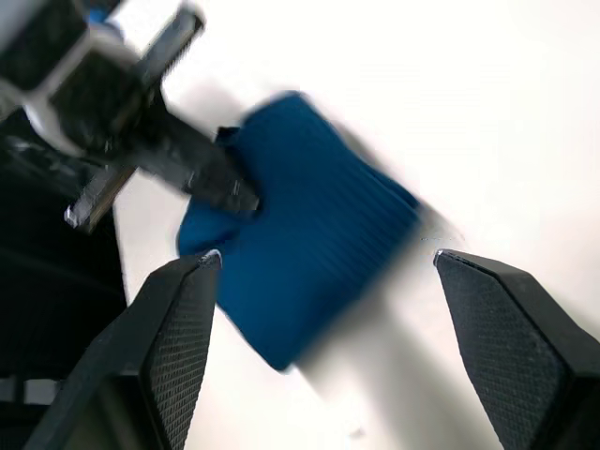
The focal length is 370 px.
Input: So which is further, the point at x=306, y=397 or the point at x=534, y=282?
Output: point at x=306, y=397
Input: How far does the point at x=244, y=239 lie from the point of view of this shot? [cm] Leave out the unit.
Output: 16.7
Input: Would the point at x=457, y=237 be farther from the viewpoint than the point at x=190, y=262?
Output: Yep
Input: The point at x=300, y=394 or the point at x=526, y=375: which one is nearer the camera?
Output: point at x=526, y=375
